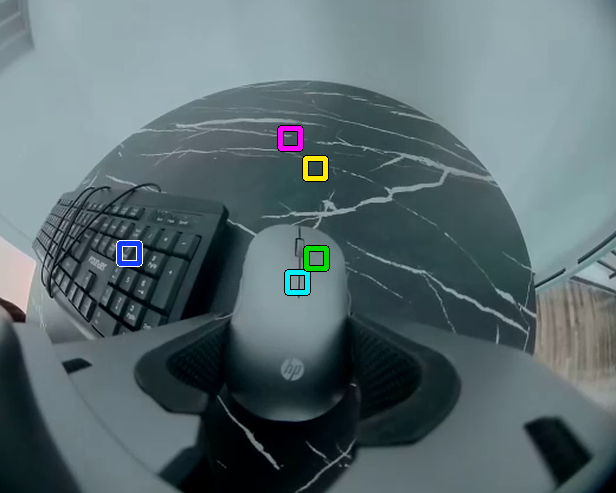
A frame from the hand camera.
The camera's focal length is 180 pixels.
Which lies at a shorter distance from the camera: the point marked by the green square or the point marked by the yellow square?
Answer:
The point marked by the green square.
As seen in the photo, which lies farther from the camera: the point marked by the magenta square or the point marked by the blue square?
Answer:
The point marked by the magenta square.
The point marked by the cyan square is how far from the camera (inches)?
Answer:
3.2 in.
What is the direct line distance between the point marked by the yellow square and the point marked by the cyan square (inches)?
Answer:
5.1 in.
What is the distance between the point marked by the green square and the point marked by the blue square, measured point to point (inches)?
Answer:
5.7 in.
